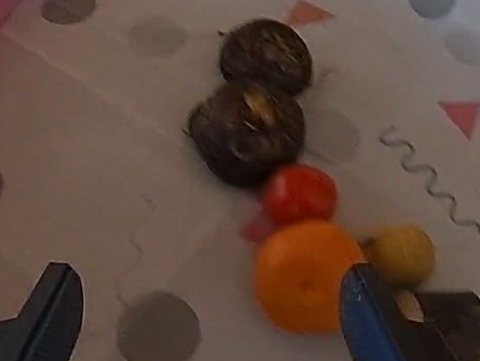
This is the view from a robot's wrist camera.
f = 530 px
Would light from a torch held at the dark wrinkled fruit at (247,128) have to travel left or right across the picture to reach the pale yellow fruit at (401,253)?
right
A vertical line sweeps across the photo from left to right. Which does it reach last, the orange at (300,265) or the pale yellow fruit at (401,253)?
the pale yellow fruit
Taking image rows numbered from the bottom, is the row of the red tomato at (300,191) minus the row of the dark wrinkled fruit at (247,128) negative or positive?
negative
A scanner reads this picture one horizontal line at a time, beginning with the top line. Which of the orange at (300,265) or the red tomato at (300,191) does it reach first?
the red tomato
